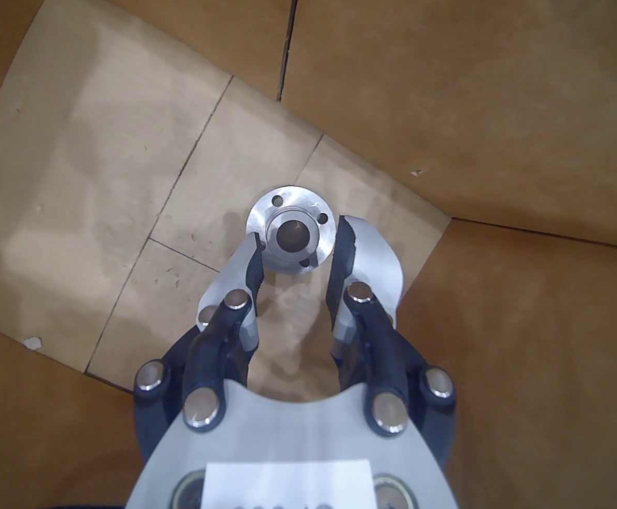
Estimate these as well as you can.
> quick q: the spot at (542, 176) under 40 mm from the cam? (yes/no)
no
> The spot at (261, 233) or the spot at (359, 27): which one is nearer the camera?
the spot at (359, 27)
> Depth to the metal flange at (292, 230), please.
roughly 148 mm
